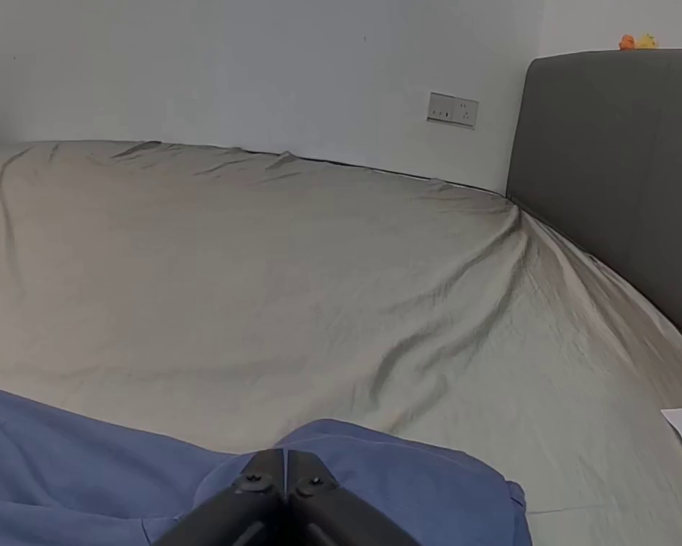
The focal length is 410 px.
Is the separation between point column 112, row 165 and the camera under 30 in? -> No
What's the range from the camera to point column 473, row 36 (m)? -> 1.231 m
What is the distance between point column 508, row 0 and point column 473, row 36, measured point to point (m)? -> 0.203 m
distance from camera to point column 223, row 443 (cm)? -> 28.3 cm
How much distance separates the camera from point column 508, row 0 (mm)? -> 1167 mm
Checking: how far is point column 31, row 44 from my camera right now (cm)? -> 115.1 cm
